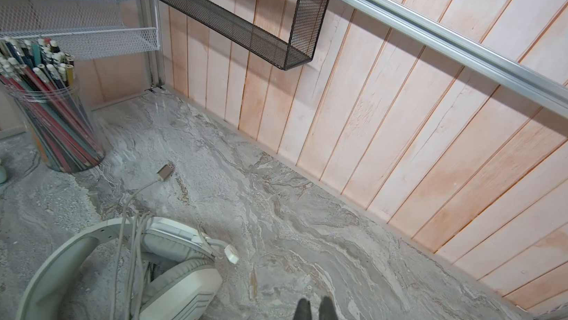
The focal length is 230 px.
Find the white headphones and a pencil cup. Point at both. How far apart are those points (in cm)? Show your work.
White headphones: pixel (178, 296), depth ≈ 26.3 cm
Pencil cup: pixel (58, 122), depth ≈ 36.8 cm
Gap across the image ≈ 32.6 cm
Depth gap = 36.8 − 26.3 = 10.5 cm
Distance = √(gap across the image² + depth gap²) = √(32.6² + 10.5²) = 34.2 cm
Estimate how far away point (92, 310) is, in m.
0.31
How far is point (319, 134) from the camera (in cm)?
58.3
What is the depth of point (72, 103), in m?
0.37
